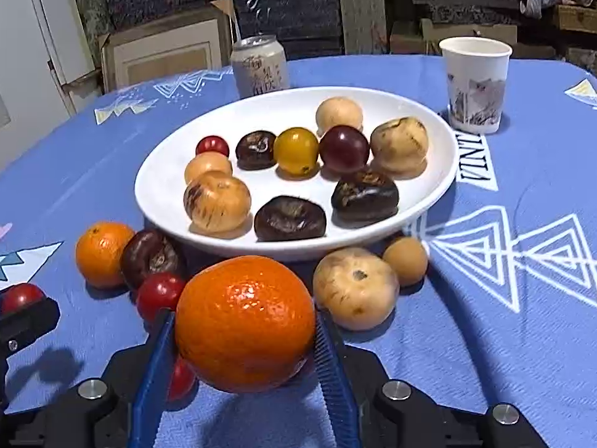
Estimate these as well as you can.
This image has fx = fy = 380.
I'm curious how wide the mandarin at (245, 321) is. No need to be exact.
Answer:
4 cm or so.
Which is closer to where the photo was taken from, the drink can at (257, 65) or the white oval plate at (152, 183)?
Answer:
The white oval plate is nearer the lens.
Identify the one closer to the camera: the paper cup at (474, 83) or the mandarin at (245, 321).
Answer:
The mandarin is closer to the camera.
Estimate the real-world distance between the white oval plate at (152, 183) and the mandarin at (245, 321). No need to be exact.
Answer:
I'd say 22 cm.
